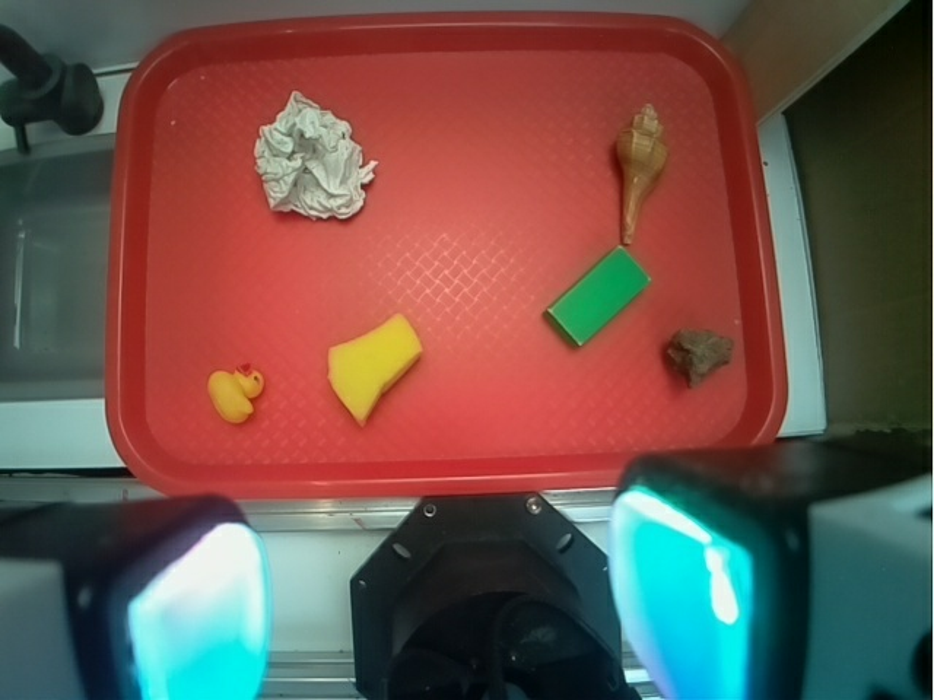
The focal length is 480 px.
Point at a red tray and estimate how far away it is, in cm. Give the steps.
Position in the image: (482, 436)
Edge pixels: (111, 265), (771, 243)
Apparent size = √((771 - 111)² + (265 - 243)²) = 660 px
Actual size ≈ 41.0 cm
Distance = focal length × actual size / apparent size = 480 × 41.0 / 660 = 29.8 cm
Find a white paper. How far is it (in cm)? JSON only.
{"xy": [310, 159], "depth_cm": 28.6}
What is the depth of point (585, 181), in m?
0.304
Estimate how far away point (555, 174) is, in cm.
30.4
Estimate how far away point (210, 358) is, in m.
0.290
